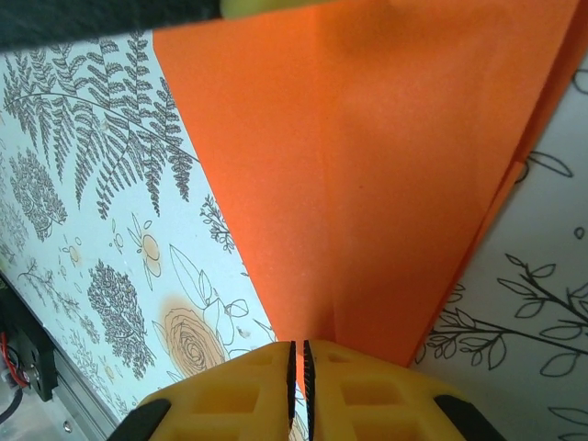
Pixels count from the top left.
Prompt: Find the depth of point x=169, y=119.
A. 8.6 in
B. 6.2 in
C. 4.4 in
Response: C

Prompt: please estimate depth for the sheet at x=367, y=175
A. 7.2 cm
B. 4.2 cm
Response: A

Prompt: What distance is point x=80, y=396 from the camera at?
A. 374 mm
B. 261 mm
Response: B

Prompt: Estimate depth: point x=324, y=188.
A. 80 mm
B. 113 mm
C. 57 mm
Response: A

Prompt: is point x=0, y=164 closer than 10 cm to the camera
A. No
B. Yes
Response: A

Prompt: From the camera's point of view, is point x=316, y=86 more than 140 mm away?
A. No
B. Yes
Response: A

